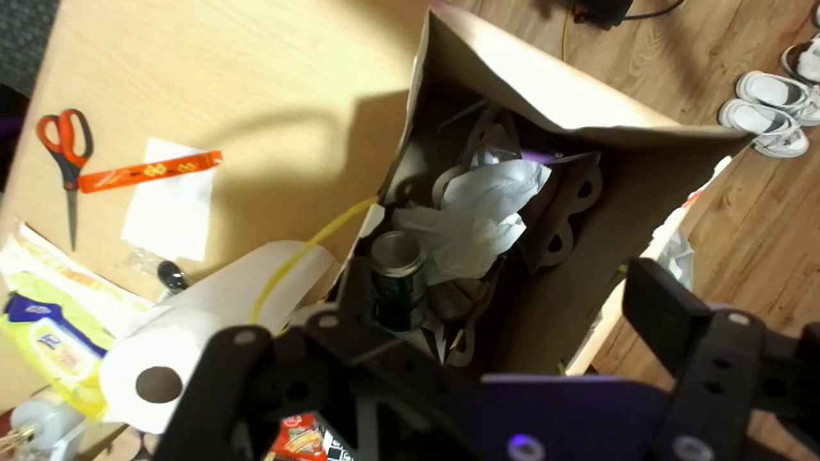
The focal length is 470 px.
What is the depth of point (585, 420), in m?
0.086
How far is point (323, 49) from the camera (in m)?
0.631
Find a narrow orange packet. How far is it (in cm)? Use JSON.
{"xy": [138, 175], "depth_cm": 67.8}
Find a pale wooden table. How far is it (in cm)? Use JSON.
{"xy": [288, 64], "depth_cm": 63.8}
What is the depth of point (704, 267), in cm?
145.3
